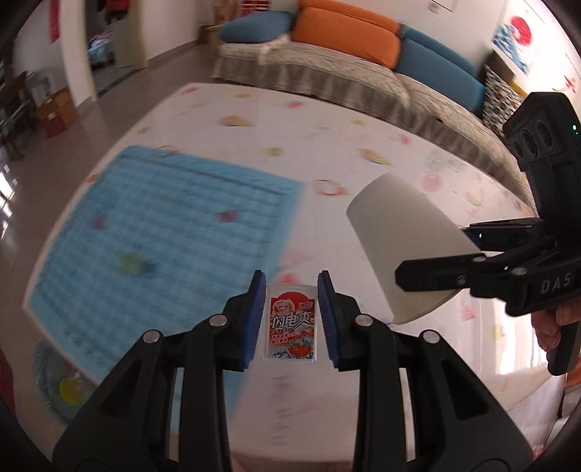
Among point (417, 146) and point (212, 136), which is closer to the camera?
point (212, 136)

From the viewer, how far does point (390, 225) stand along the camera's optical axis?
0.12 metres

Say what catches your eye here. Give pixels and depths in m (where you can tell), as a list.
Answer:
- blue gridded mat [163,218]: 0.259 m
- grey floor [91,119]
- tabletop [363,119]: 0.485 m

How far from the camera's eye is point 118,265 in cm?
21.3

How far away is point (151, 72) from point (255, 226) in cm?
256.2

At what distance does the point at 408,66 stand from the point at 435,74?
0.740ft

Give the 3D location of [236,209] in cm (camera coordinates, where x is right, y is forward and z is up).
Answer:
(-7.2, 28.4, 2.4)

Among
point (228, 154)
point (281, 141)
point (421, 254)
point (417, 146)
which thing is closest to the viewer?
point (421, 254)

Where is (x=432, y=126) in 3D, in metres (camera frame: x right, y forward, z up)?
(0.724, 0.905, 0.524)

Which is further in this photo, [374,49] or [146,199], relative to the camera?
[374,49]

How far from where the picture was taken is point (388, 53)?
1090 millimetres

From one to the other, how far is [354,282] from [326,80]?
3.233 feet

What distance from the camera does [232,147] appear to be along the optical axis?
35.0 cm

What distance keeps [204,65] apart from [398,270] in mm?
2475

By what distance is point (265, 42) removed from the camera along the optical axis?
2.920 feet

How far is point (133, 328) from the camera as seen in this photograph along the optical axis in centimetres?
18.0

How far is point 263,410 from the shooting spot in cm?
16.5

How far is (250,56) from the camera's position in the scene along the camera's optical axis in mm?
855
